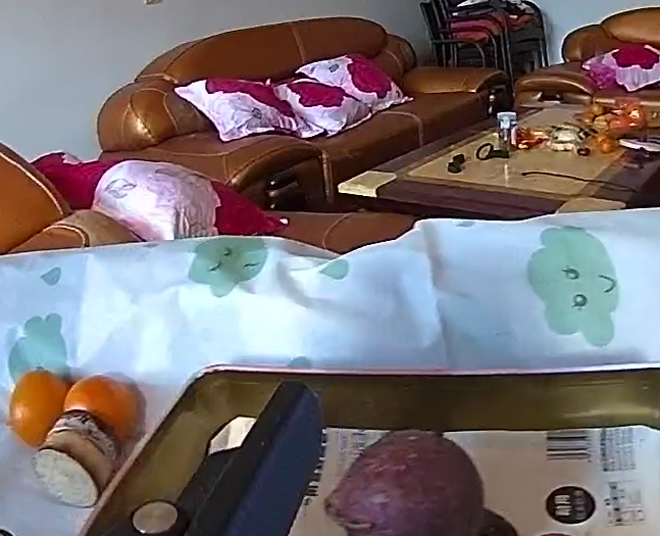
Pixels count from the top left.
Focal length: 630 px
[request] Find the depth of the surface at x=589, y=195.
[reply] 1.46 m
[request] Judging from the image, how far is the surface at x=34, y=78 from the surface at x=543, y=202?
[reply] 2.11 m
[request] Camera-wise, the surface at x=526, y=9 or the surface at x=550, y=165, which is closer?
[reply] the surface at x=550, y=165
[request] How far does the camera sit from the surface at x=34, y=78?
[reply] 2.36 m
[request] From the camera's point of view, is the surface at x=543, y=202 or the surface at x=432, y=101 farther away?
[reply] the surface at x=432, y=101
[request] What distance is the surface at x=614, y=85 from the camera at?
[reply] 3.08 m
